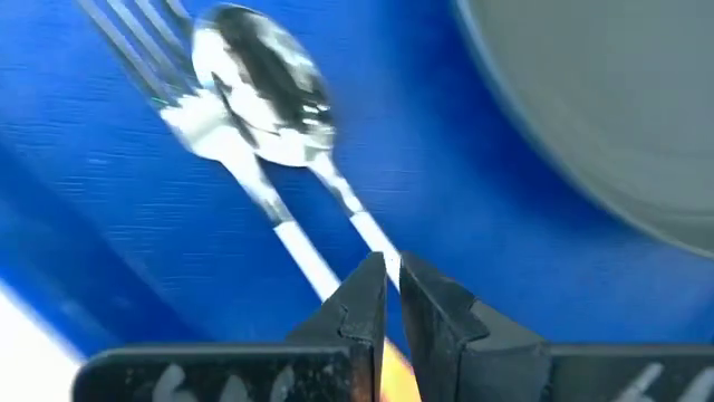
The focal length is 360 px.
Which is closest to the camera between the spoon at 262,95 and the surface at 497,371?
the surface at 497,371
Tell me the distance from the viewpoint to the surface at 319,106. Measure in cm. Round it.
13 centimeters
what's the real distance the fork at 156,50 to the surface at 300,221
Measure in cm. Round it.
7 centimeters
